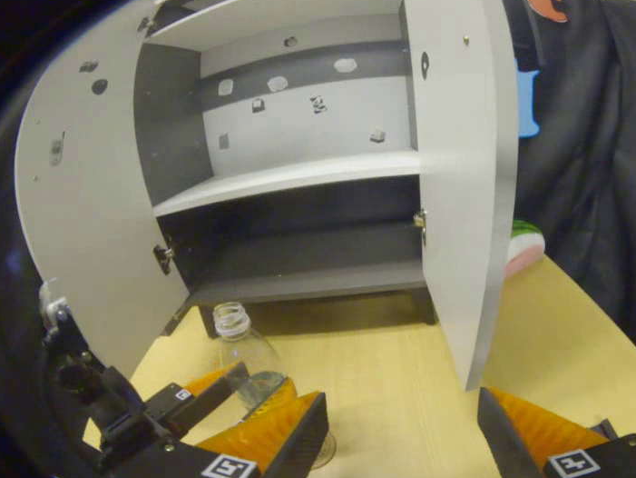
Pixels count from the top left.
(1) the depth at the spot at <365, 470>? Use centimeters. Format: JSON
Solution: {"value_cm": 27.5}
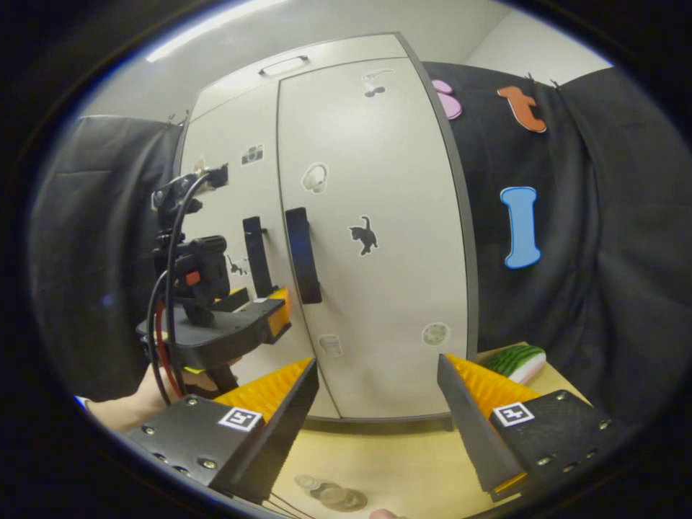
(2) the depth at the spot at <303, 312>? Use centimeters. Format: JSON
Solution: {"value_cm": 35.1}
